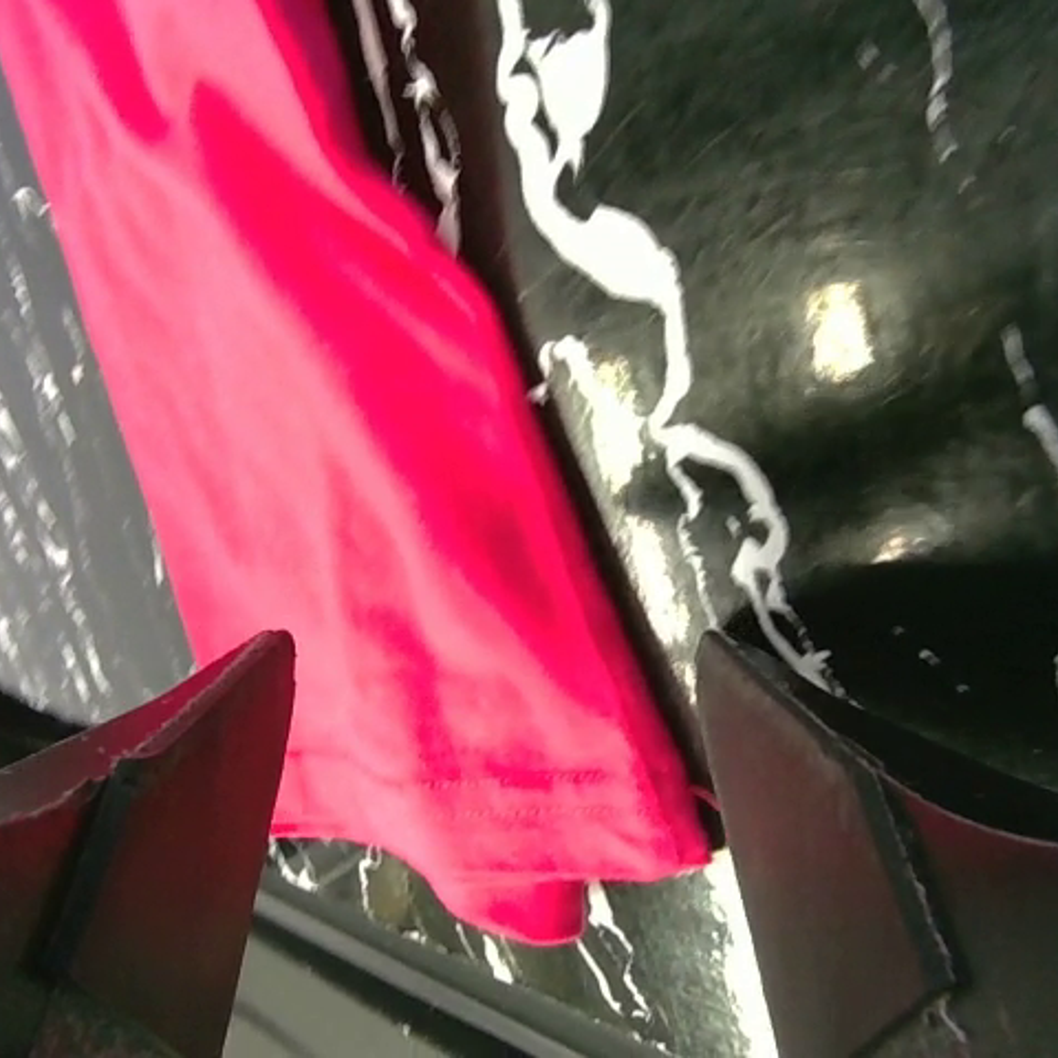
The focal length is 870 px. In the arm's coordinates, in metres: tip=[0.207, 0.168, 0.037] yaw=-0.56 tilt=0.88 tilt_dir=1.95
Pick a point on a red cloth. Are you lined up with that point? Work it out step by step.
Red cloth: at (351, 483)
Spot straight below the gripper: (565, 614)
Gap right in the image ≈ -0.052 m
Gap up in the image ≈ 0.016 m
Image right, in the arm's axes = (cos(yaw), sin(yaw)) = (cos(-0.56), sin(-0.56)) = (0.847, -0.531)
Image up, in the arm's axes = (-sin(yaw), cos(yaw)) = (0.531, 0.847)
Move = gap right × image right + gap up × image up = -0.052 × (0.847, -0.531) + 0.016 × (0.531, 0.847) = (-0.036, 0.041) m
New position = tip + move = (0.207, 0.168) + (-0.036, 0.041) = (0.171, 0.209) m
Length of the move = √((-0.036)² + 0.041²) = 0.055 m
Lined up (within 0.02 m)? 0.055 ≥ 0.02, so no
